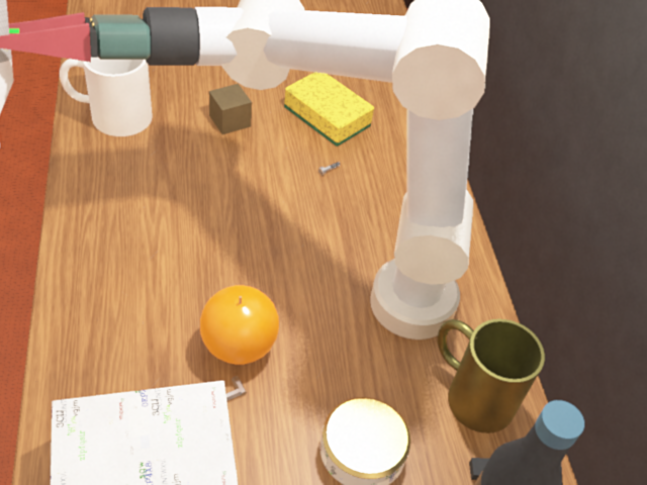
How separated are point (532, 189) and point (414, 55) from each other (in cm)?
71.5

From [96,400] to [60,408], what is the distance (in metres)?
0.032

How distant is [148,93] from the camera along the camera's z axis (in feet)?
3.392

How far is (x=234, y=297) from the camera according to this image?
80.3 cm

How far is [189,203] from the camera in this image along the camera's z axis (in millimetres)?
981

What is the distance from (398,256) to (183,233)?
28.8cm

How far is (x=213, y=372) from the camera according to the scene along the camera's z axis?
0.830m

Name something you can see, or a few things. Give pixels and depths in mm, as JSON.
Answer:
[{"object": "mug", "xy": [483, 389], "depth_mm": 761}, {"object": "block", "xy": [229, 108], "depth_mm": 1040}, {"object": "can", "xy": [365, 443], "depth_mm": 756}]

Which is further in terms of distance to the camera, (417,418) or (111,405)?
(417,418)

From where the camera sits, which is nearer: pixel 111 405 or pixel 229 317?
pixel 111 405

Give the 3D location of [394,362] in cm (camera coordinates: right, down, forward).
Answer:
(7.7, 12.9, 86.0)

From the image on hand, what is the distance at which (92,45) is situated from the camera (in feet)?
2.355

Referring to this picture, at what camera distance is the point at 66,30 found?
713mm

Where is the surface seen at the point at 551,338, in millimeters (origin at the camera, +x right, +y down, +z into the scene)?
(351, 149, 1234)

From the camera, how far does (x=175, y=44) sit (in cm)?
76.6

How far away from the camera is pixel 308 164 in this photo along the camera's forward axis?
1047 millimetres

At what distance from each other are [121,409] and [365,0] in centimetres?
84.5
